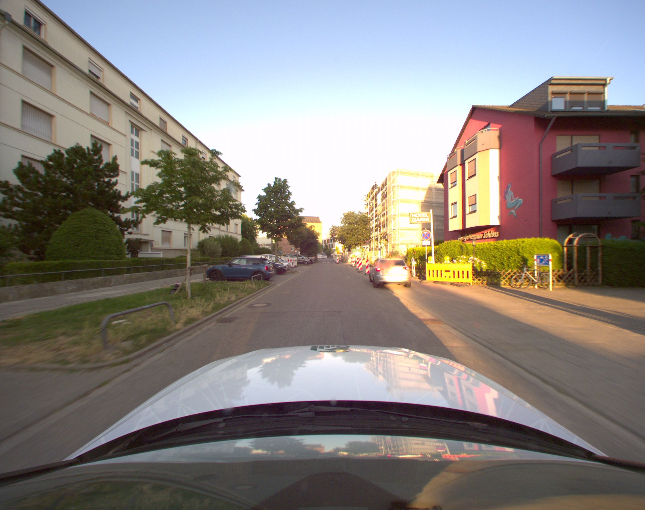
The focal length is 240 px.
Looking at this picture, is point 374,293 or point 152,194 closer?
point 152,194

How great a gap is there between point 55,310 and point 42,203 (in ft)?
30.1

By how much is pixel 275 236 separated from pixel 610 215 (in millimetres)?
22239

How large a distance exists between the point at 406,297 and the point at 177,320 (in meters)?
7.36

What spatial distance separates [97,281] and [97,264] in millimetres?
727

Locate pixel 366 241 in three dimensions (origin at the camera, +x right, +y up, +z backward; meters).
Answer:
(9.27, 2.80, -56.35)

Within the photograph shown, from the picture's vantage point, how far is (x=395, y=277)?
1122 centimetres

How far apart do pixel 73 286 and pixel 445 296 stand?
1407 cm

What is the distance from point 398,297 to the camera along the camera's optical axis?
29.8ft

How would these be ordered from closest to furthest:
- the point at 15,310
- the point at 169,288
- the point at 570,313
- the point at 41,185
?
the point at 570,313 < the point at 15,310 < the point at 169,288 < the point at 41,185

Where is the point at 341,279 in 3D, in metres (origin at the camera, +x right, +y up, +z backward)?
(0.91, -1.69, -15.83)

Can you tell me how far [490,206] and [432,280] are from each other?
948 centimetres

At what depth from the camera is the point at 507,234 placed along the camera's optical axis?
17.2 m

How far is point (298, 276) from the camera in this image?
18.9 meters

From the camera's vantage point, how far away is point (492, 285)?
450 inches

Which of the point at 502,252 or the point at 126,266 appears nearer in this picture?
the point at 126,266

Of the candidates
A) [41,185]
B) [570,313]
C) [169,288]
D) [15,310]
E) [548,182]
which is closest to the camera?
[570,313]

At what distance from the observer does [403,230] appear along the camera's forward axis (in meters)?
35.3

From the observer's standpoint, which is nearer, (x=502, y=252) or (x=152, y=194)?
(x=152, y=194)

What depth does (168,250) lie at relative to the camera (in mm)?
24967

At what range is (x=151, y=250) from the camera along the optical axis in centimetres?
2277

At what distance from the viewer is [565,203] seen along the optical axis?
14.1 metres

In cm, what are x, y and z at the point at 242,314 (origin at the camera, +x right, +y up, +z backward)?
(-234, -166, -667)
